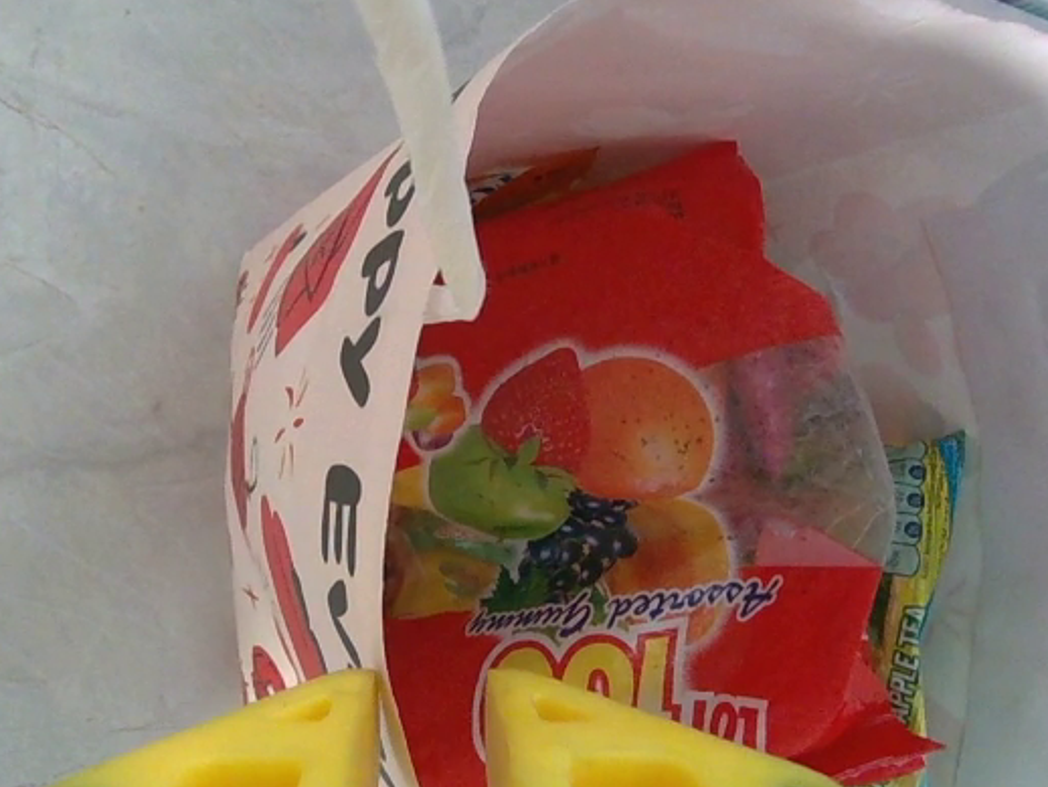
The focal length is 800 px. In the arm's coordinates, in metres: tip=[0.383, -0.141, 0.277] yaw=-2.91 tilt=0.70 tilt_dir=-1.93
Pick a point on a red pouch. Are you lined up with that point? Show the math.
Red pouch: pixel (634, 438)
Where the gripper would land if it went straight down: (163, 564)
Offset right in the picture ≈ 0.075 m
Offset up in the picture ≈ 0.038 m
Picture right, in the arm's axes = (cos(yaw), sin(yaw)) = (cos(-2.91), sin(-2.91)) = (-0.973, -0.230)
Picture up, in the arm's axes = (-sin(yaw), cos(yaw)) = (0.230, -0.973)
Move = offset right × picture right + offset up × picture up = 0.075 × (-0.973, -0.230) + 0.038 × (0.230, -0.973) = (-0.064, -0.054) m
Target = tip + move = (0.383, -0.141) + (-0.064, -0.054) = (0.319, -0.195) m
Distance to move = √((-0.064)² + (-0.054)²) = 0.084 m
Lined up (within 0.02 m)? 0.084 ≥ 0.02, so no
